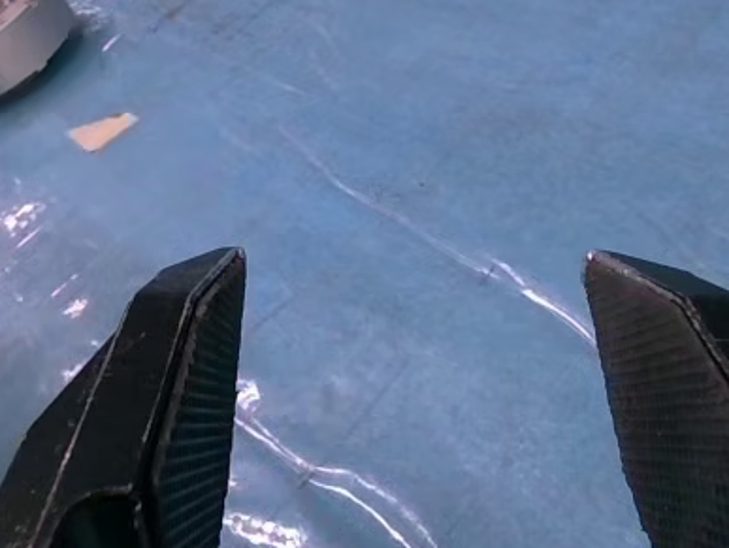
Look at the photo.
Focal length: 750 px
<question>Determine the distance from the surface at (213, 285) to the surface at (97, 285). Roughly is fine. Spell it out.</question>
<answer>One hundred seventy-one millimetres</answer>
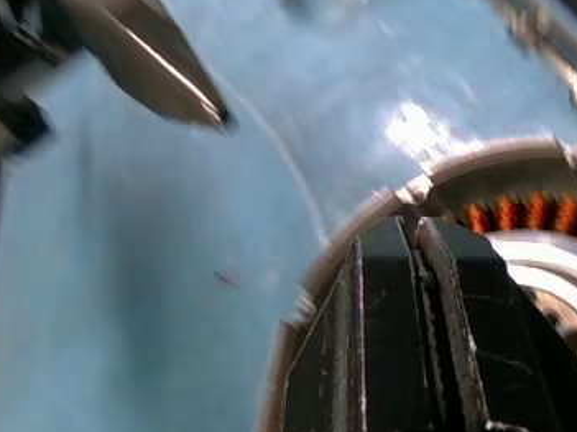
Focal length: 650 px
<question>Determine the distance from the surface at (229, 237) to the surface at (487, 329). Roughly is fine. Spell it out.</question>
<answer>One hundred fifty-one millimetres</answer>
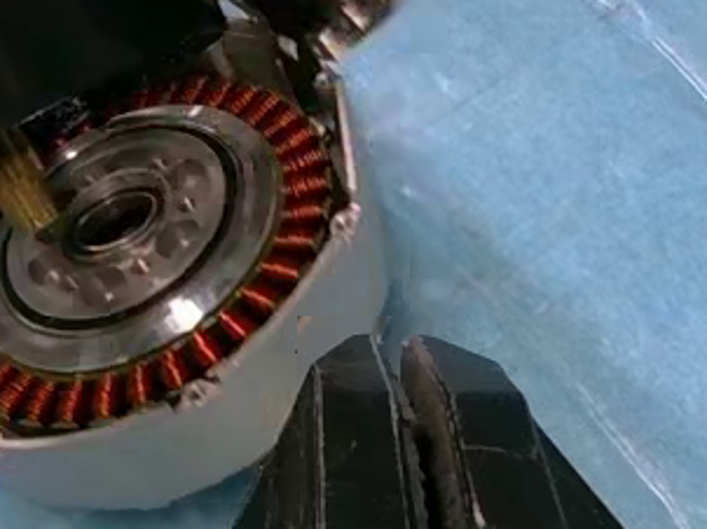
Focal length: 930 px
<question>Determine the distance from the surface at (214, 221) to the surface at (434, 436). Roughly is fine. Spell it out.</question>
<answer>Sixty-six millimetres</answer>
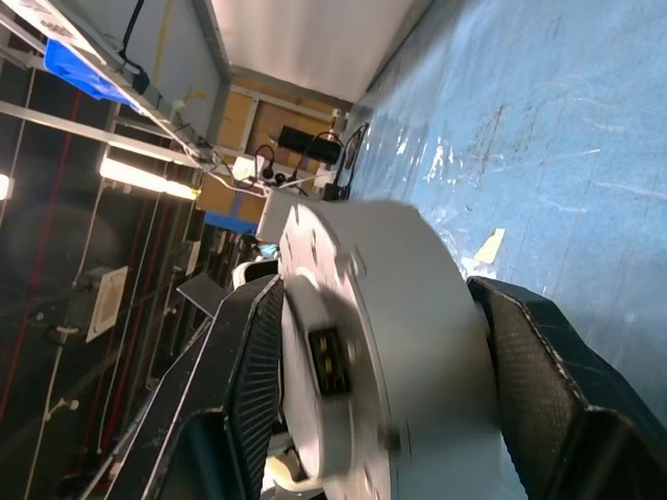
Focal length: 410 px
<question>Determine the distance from the surface at (408, 233) to the surface at (472, 159). Roughly is fine. Spell it out.</question>
<answer>Two hundred eighty-two millimetres</answer>
